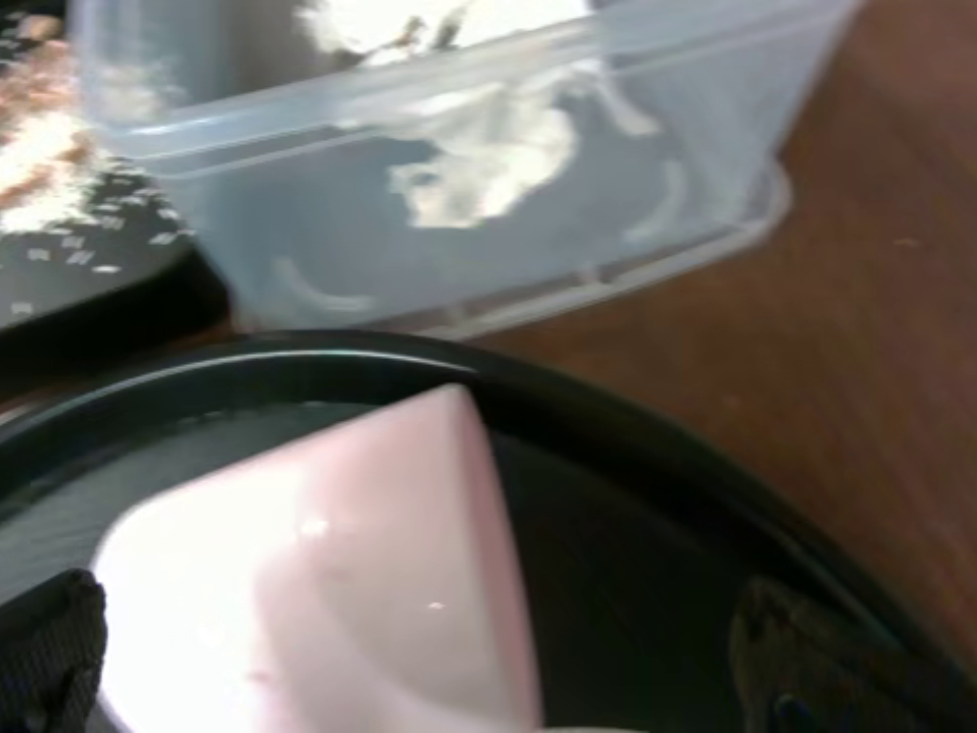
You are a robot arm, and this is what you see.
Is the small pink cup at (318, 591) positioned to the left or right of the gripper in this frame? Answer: left
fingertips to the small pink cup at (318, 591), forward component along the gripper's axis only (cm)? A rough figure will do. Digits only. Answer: 3
